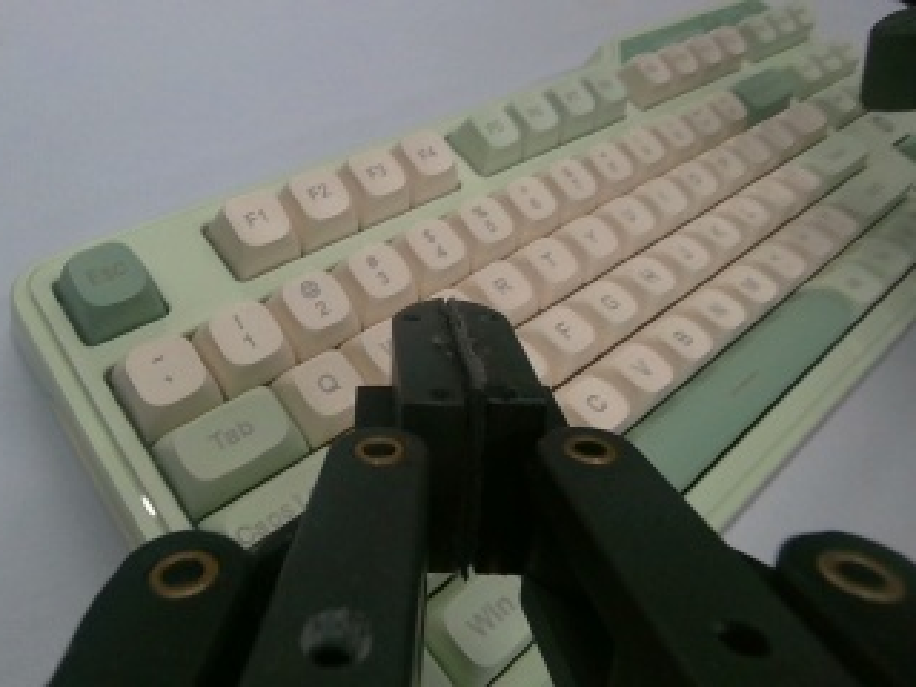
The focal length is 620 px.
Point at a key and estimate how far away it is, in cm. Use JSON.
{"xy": [239, 339], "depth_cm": 13.5}
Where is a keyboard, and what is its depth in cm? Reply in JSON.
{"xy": [708, 224], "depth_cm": 19.7}
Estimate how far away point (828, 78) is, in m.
0.27
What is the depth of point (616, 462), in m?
0.07
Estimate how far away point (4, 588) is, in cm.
13.2
